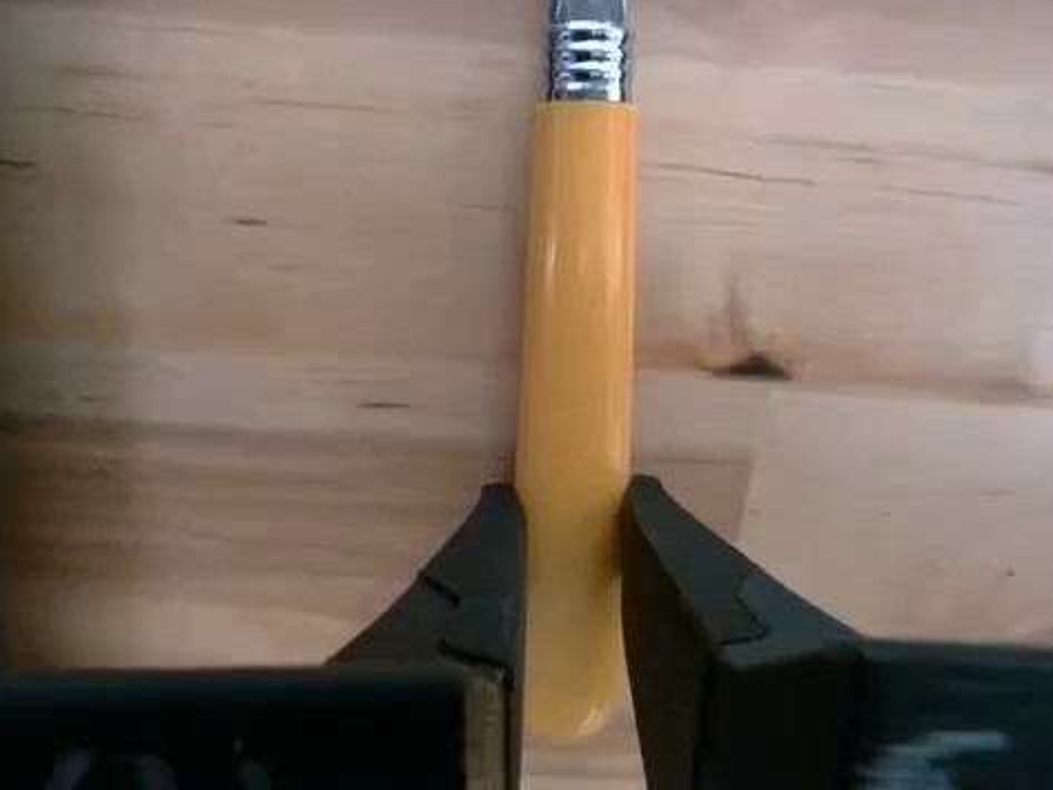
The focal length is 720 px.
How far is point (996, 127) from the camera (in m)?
0.105
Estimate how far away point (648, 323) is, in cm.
11.1
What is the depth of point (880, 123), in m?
0.104
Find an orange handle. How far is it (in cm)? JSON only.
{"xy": [577, 363], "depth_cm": 10.0}
